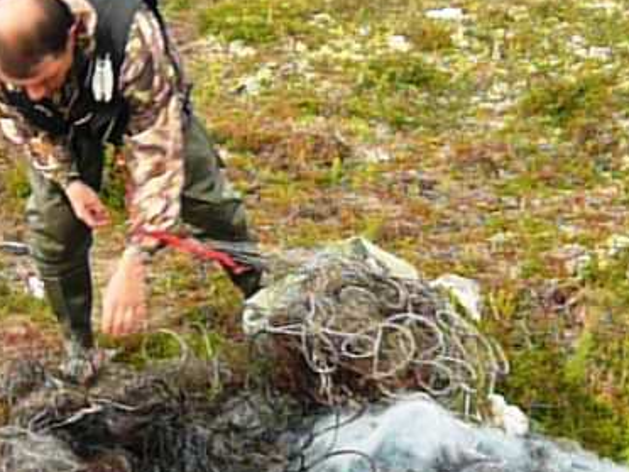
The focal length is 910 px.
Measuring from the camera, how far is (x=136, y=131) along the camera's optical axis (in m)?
2.79

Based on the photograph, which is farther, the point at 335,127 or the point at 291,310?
the point at 335,127

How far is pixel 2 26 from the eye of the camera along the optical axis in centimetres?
237

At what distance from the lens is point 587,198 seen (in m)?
5.31

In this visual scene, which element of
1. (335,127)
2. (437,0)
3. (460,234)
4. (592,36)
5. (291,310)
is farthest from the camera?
(437,0)

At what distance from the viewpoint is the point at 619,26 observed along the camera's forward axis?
8298 mm

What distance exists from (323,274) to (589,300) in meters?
1.38

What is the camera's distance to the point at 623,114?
6322mm

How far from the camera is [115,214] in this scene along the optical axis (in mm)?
5271

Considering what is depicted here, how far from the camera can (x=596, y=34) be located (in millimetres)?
8150

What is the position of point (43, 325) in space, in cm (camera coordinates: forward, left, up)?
(416, 126, -42)

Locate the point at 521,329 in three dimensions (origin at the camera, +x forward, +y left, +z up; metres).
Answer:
(4.04, -0.89, -0.40)

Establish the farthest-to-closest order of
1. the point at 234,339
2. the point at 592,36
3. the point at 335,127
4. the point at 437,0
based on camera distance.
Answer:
the point at 437,0, the point at 592,36, the point at 335,127, the point at 234,339

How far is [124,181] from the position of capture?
551cm

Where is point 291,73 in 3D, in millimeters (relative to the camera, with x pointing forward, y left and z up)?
(7642, 193, 1372)

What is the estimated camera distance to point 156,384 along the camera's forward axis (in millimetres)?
2988

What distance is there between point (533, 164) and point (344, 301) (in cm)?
284

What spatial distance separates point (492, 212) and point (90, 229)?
262 cm

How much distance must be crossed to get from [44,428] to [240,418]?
2.03 feet

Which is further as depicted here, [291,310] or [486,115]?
[486,115]

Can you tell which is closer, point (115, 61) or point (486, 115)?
point (115, 61)

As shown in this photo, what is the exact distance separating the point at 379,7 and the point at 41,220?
684 cm

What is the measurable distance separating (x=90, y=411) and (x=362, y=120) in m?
4.23
